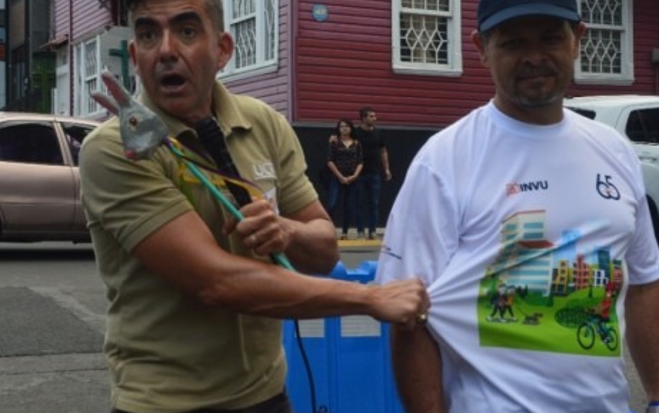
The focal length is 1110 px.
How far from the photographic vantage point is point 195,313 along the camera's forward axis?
2358 mm

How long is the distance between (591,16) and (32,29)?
1970 cm

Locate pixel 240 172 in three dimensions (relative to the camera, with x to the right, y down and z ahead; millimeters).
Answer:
(-199, -77, 2475)

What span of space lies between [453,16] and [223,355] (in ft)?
54.2

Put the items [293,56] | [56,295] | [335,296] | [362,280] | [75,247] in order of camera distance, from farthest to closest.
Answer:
[293,56] → [75,247] → [56,295] → [362,280] → [335,296]

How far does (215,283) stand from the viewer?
2.23 m

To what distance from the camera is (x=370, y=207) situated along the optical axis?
1636cm

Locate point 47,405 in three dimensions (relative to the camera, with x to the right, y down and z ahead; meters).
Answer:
(-1.62, 1.14, 6.31)

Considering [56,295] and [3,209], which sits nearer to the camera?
[56,295]

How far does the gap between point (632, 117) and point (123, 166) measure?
32.1ft

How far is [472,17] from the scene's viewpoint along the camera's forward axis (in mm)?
18815

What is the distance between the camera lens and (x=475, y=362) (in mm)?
2354

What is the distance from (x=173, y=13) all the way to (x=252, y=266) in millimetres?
586

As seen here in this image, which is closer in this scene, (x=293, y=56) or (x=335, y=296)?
(x=335, y=296)

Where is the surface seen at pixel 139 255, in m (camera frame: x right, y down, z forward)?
(-0.39, 0.10, 2.26)

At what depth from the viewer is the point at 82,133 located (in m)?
12.6

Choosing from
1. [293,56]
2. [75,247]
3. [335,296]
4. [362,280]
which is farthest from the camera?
[293,56]

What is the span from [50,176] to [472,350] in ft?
34.1

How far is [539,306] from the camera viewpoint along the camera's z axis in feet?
7.78

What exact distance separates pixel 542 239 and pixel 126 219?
885 millimetres

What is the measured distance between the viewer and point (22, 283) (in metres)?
10.3

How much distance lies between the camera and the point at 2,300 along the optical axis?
30.7 ft
